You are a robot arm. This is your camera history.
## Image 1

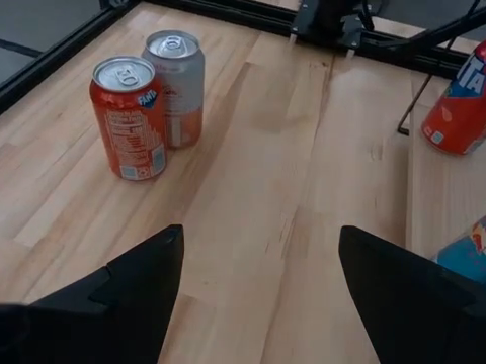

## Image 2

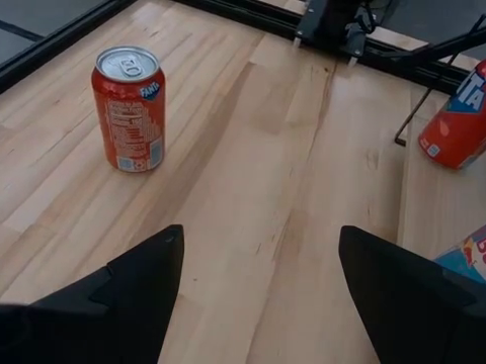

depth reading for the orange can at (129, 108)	29 centimeters
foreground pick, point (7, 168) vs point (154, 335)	point (154, 335)
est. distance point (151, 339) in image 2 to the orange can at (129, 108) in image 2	25 centimeters
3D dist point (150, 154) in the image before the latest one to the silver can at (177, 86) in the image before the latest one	8 centimeters
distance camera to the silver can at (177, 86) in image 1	34 centimeters
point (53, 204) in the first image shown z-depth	33 centimeters
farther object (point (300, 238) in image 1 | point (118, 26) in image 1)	point (118, 26) in image 1
